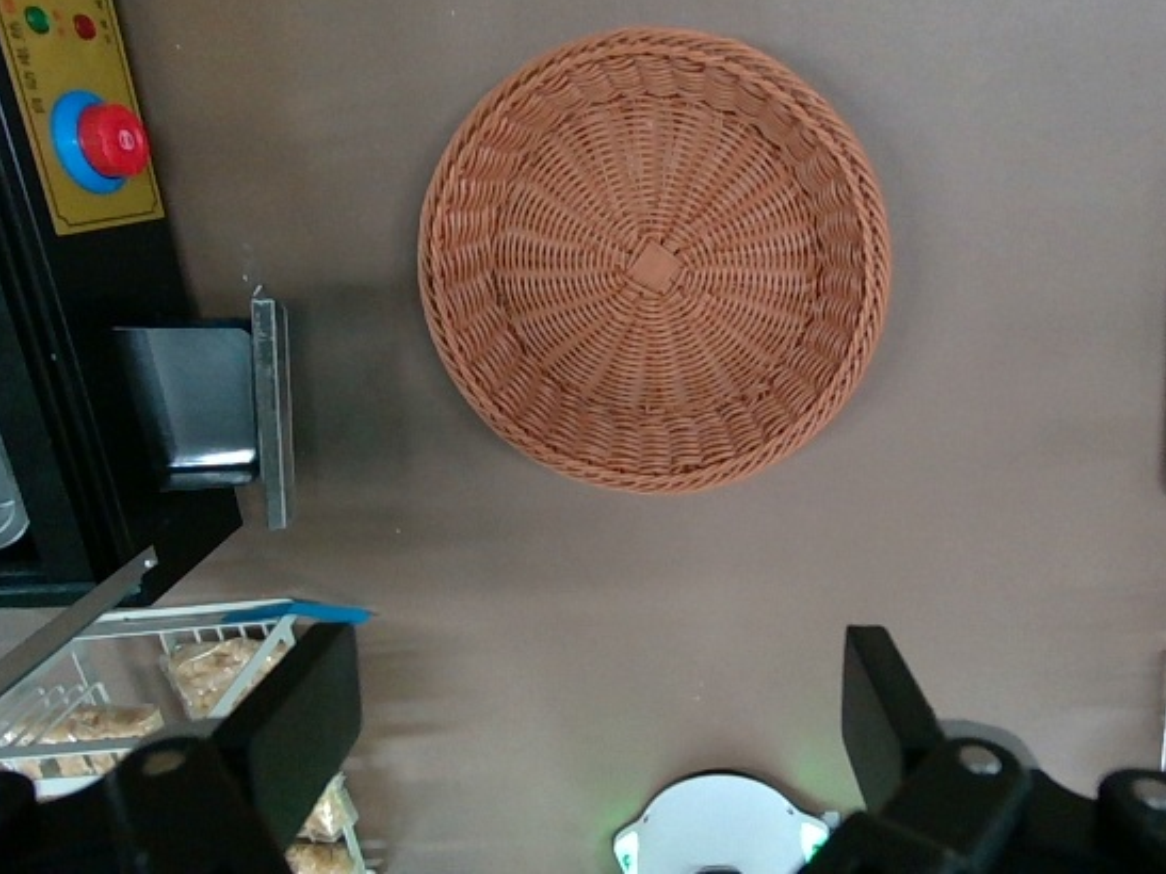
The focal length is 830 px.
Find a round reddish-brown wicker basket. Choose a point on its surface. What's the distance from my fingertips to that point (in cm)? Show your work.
Where the fingertips would meet: pixel (607, 638), depth ≈ 16.3 cm
Round reddish-brown wicker basket: pixel (655, 239), depth ≈ 54.6 cm
Ahead = object depth - fingertip depth = 54.6 - 16.3 = 38.3 cm
Right of the fingertips ≈ 0.3 cm
Down from the fingertips ≈ -14.0 cm
Distance = √(ahead² + right² + down²) = √(38.3² + 0.3² + (-14.0)²) = 40.8 cm
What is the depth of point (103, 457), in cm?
48.7
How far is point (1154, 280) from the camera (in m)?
0.555
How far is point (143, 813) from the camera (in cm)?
9.4
